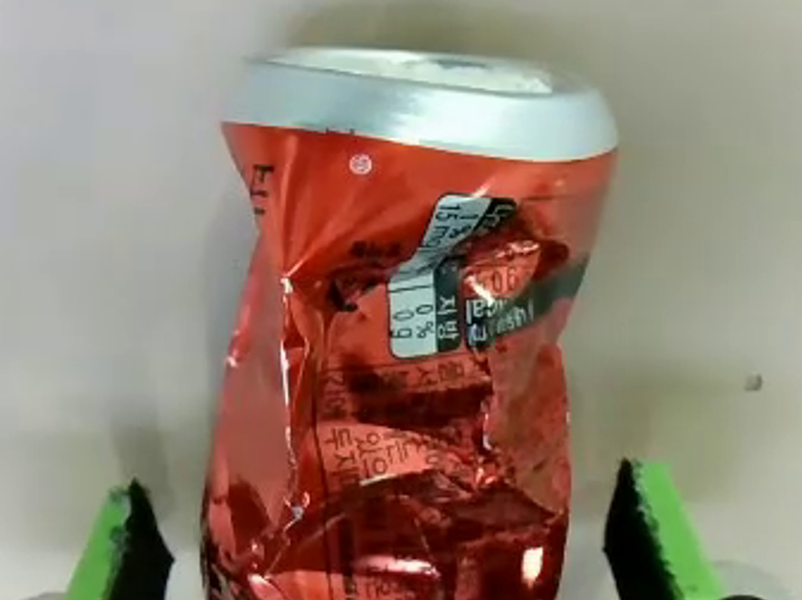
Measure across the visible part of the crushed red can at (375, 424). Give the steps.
True span ≈ 4.6 cm
Opposite edges: (217, 415), (569, 435)
Apparent span = √((569 - 217)² + (435 - 415)²) = 353 px
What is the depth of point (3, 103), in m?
0.13
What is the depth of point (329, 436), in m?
0.10
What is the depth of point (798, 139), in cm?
13.1
